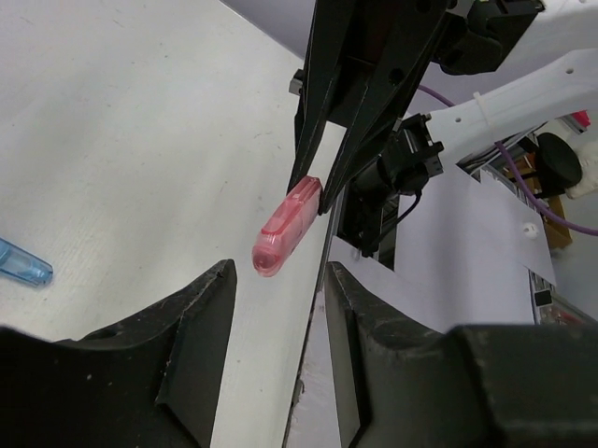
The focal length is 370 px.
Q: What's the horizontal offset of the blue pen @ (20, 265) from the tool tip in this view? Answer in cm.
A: My estimate is 22.1 centimeters left.
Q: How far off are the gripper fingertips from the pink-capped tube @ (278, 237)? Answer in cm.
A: About 1.3 centimeters straight-line.
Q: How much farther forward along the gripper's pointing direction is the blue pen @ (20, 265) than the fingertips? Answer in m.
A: Looks like 0.083 meters.
